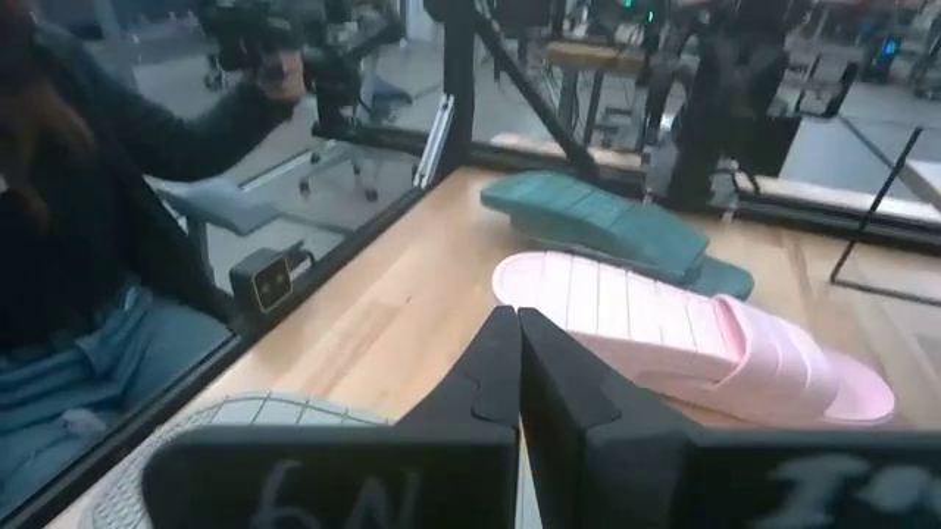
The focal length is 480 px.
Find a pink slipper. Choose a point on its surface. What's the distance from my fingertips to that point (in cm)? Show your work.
Where the fingertips would meet: at (514, 345), depth ≈ 10.9 cm
Pink slipper: at (697, 346), depth ≈ 35.8 cm
Forward = object depth - fingertip depth = 35.8 - 10.9 = 24.9 cm
Right of the fingertips ≈ 16.3 cm
Down from the fingertips ≈ 4.3 cm
Distance = √(forward² + right² + down²) = √(24.9² + 16.3² + 4.3²) = 30.1 cm
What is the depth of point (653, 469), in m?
0.045
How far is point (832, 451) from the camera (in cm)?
3.6
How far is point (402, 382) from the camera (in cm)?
39.0
